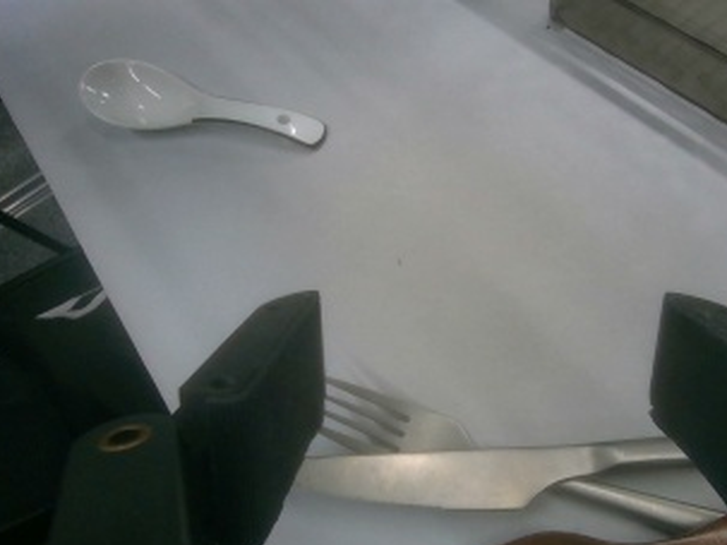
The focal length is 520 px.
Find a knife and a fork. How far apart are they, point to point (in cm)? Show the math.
Knife: pixel (469, 478), depth ≈ 17.6 cm
Fork: pixel (397, 426), depth ≈ 19.1 cm
Offset in the image plane ≈ 2.9 cm
Depth offset = 19.1 − 17.6 = 1.5 cm
Straight-line distance = √(offset in the image plane² + depth offset²) = √(2.9² + 1.5²) = 3.3 cm
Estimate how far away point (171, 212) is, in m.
0.255
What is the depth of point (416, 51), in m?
0.286
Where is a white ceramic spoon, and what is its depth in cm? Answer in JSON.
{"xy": [135, 97], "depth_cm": 27.7}
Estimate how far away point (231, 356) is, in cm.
7.6
